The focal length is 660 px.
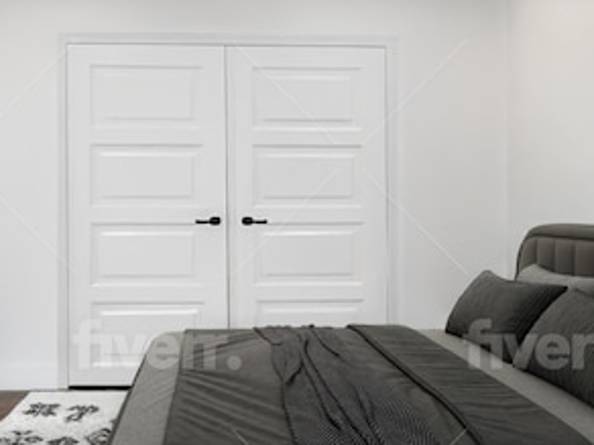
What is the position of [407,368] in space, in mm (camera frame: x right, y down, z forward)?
(364, 493, 2321)

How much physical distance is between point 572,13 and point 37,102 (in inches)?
118

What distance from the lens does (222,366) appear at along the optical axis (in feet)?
7.73

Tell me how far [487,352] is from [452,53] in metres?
2.17

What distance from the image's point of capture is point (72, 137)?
392 centimetres

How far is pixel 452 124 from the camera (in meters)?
4.26

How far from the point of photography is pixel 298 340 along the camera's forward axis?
274 cm

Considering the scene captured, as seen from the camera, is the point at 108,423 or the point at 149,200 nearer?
the point at 108,423

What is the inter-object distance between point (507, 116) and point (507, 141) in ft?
0.49

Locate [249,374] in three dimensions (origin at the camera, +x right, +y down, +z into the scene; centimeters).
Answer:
(-17, 51, 225)

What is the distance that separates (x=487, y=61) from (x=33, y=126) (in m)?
2.84

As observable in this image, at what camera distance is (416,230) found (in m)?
4.26

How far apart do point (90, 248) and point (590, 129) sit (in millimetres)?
2803

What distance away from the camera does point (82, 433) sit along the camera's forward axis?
10.2 ft

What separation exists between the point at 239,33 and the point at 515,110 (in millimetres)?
1739

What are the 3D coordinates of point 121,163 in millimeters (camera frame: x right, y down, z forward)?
(-1091, -365, 3975)

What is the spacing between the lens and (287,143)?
4.13m

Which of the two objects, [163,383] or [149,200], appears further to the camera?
[149,200]

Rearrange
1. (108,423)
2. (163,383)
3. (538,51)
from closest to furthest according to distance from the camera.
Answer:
(163,383), (108,423), (538,51)

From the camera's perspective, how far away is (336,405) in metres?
1.91

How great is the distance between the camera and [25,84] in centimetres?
386

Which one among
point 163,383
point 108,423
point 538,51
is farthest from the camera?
point 538,51
